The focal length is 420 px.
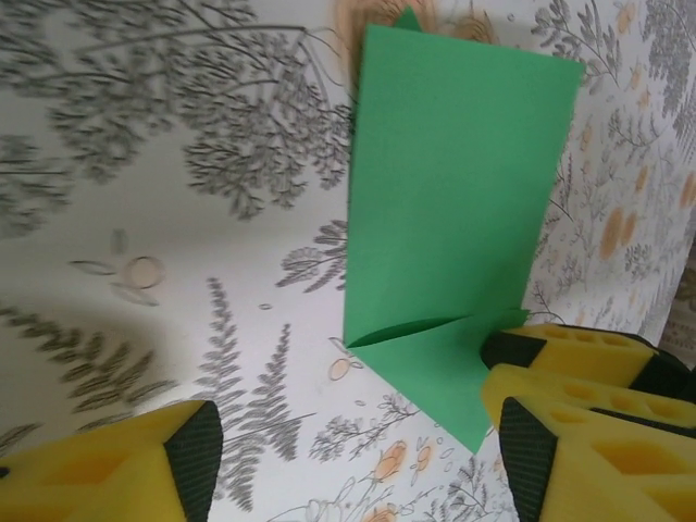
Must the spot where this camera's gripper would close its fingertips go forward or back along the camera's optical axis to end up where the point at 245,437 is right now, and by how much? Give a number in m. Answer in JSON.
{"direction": "forward", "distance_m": 0.029}

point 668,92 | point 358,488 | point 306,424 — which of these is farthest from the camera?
point 668,92

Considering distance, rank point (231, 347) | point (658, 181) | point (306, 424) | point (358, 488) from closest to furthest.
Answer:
point (231, 347), point (306, 424), point (358, 488), point (658, 181)

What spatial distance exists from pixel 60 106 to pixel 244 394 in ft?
0.265

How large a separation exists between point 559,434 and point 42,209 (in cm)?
9.9

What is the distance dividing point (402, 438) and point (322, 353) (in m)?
0.074

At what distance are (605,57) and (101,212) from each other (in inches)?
9.75

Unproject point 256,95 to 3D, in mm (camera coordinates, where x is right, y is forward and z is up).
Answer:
(-22, 98, 39)

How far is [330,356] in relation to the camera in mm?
137

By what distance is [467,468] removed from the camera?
237 mm

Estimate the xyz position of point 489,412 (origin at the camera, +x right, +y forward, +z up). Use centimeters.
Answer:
(5.0, 15.3, -5.5)

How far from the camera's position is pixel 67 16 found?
7.1 centimetres

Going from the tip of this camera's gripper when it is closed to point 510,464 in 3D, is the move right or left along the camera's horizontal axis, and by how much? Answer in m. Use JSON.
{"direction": "right", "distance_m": 0.032}

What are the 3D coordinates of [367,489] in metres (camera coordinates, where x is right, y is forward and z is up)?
(0.006, 0.174, -0.094)

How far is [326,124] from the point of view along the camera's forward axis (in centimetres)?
11.3

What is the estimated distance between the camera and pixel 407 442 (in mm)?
185

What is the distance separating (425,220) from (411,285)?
0.95 inches

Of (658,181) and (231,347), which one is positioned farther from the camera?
(658,181)

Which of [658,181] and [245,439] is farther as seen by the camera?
[658,181]

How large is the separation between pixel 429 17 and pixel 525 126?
5.5 cm

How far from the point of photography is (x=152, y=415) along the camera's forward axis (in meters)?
0.082

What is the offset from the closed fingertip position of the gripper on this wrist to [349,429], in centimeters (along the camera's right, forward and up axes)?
(-0.3, 6.1, -2.7)

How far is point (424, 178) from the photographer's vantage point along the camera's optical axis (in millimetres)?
138

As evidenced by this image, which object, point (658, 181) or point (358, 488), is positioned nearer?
point (358, 488)

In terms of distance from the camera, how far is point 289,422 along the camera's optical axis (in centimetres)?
13.3

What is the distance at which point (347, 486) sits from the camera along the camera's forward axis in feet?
0.537

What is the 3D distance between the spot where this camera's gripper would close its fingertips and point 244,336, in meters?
0.039
